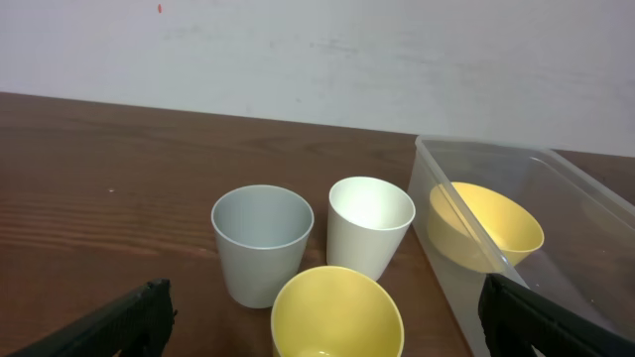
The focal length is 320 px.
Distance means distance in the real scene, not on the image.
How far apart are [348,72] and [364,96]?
2.07 inches

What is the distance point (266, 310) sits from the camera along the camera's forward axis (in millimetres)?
273

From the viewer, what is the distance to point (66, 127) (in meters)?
0.48

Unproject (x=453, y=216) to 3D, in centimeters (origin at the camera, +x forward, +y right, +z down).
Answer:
(28.5, 11.8, 3.3)

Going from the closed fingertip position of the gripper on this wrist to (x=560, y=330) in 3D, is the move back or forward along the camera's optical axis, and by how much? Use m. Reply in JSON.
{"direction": "back", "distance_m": 0.036}

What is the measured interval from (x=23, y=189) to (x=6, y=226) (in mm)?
63

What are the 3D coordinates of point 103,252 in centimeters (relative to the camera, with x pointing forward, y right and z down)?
(30.0, -20.4, 6.9)

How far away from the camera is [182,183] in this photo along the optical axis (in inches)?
15.88

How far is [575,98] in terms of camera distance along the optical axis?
593mm

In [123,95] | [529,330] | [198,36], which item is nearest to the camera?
[529,330]

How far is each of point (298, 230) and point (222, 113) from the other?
389mm

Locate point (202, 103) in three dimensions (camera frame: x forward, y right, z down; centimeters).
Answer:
(57.6, -21.1, -13.6)

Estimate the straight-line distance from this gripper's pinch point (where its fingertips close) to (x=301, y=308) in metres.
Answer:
0.13

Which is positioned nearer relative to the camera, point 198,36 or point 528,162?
point 528,162

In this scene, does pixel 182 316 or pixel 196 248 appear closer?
pixel 182 316

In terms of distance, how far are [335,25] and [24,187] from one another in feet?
1.53

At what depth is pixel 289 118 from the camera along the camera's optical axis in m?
0.60

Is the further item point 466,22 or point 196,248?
point 466,22

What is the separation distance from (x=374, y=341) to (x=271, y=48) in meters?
0.47

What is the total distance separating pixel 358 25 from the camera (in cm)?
51.4

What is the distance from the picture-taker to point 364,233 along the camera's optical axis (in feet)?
0.84

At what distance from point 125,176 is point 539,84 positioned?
68.4 centimetres

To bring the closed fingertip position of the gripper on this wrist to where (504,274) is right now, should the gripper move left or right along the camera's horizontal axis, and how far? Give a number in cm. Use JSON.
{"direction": "right", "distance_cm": 12.2}

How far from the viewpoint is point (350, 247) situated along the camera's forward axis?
0.27 m

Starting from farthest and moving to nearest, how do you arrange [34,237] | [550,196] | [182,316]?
1. [550,196]
2. [34,237]
3. [182,316]

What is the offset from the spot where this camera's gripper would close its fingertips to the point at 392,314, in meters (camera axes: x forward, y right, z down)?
(0.100, 0.045, 0.049)

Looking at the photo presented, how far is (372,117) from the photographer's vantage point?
0.60 metres
